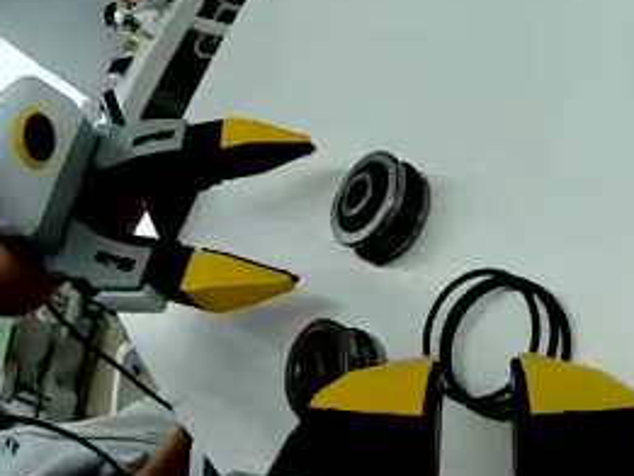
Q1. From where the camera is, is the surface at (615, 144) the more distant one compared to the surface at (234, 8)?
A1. No

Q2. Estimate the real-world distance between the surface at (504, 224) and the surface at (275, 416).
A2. Around 0.145 m

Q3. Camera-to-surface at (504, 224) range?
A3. Around 0.167 m

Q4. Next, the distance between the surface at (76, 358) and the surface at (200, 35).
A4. Around 2.751 m

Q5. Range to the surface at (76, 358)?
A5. Around 3.617 m

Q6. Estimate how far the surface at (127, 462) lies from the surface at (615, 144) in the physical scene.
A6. Around 0.811 m

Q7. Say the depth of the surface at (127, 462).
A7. Around 0.721 m

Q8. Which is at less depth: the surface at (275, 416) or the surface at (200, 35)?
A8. The surface at (275, 416)

